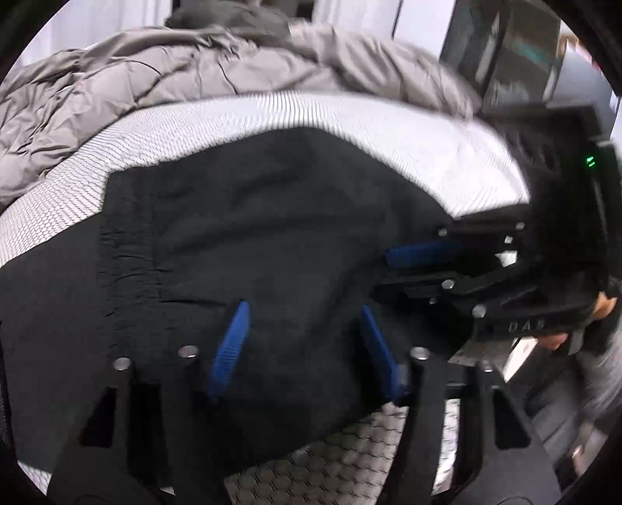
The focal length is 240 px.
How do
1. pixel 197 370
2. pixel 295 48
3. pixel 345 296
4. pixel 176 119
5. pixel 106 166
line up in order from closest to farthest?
pixel 197 370, pixel 345 296, pixel 106 166, pixel 176 119, pixel 295 48

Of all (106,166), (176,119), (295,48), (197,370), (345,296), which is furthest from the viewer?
(295,48)

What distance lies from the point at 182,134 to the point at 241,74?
30.4cm

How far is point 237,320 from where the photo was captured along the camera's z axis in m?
0.099

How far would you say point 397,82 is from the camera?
582mm

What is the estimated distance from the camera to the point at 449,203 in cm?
33.1

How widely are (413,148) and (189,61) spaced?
621 millimetres

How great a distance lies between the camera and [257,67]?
50.7cm

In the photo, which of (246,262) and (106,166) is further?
(106,166)

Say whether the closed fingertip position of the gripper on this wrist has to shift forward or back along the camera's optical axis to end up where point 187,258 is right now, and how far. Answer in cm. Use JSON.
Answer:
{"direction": "forward", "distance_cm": 3.2}

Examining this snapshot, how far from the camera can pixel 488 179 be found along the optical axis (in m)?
0.414

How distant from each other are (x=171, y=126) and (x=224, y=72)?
0.255 meters

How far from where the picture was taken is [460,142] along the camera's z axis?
50.3 cm

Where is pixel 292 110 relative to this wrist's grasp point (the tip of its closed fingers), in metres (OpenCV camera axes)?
(-0.026, -0.325, 0.329)

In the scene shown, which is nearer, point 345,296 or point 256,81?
point 345,296

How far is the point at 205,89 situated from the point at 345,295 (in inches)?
24.13

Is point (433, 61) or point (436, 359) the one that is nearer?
point (436, 359)

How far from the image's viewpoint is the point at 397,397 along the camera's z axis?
63 mm

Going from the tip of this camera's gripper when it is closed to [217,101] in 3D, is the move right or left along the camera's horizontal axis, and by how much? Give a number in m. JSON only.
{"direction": "left", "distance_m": 0.203}

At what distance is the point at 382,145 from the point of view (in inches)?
16.21

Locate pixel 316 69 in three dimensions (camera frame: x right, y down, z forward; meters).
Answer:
(0.032, -0.512, 0.565)

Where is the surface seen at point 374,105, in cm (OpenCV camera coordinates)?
(18.6, -37.9, 55.4)

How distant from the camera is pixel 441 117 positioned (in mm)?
610

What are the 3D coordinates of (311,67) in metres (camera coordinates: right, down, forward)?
(0.017, -0.511, 0.555)

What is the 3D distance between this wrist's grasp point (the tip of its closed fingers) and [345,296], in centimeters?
4.2

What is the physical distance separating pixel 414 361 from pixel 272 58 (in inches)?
28.54

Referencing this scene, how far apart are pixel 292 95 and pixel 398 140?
307 mm
